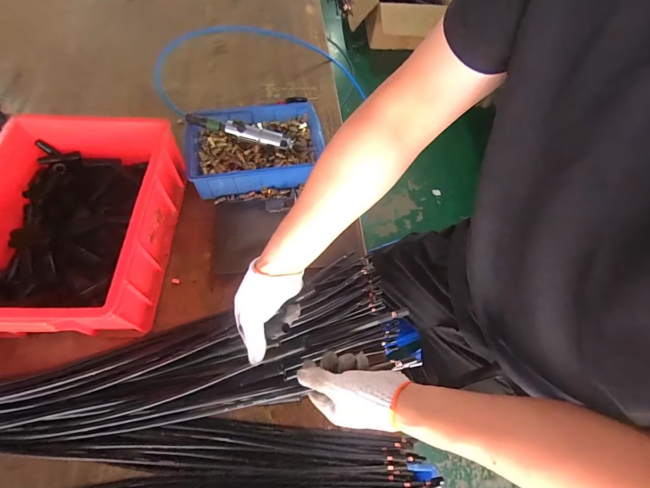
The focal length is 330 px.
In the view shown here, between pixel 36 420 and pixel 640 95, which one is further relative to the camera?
pixel 36 420

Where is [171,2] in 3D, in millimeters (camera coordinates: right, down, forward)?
(-527, -830, 1137)

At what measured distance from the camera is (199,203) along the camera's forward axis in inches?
29.40

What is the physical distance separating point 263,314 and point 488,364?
33.8cm

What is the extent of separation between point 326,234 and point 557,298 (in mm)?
254

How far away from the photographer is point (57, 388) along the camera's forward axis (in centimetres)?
52.0

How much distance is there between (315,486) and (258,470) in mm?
89

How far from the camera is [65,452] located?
49.3 cm

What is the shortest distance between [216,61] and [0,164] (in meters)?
0.643

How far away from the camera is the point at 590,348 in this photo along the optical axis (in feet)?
0.883

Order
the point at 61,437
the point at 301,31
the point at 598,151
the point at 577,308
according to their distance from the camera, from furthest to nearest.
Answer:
1. the point at 301,31
2. the point at 61,437
3. the point at 577,308
4. the point at 598,151

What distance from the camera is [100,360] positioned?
0.553 m

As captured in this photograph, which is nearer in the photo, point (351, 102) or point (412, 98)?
point (412, 98)

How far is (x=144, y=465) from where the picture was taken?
49.8 centimetres

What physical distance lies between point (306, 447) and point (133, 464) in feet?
0.850

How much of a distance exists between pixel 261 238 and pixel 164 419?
346mm

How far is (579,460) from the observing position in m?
0.284

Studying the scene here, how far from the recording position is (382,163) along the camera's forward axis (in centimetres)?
39.3

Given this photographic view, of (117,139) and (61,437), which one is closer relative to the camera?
(61,437)

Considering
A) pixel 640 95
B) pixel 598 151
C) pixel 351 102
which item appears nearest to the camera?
pixel 640 95

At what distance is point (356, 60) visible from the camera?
2316mm

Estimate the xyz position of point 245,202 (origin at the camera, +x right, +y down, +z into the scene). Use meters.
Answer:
(-0.176, -0.092, 0.736)

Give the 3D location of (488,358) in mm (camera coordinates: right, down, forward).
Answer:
(237, 165, 479)
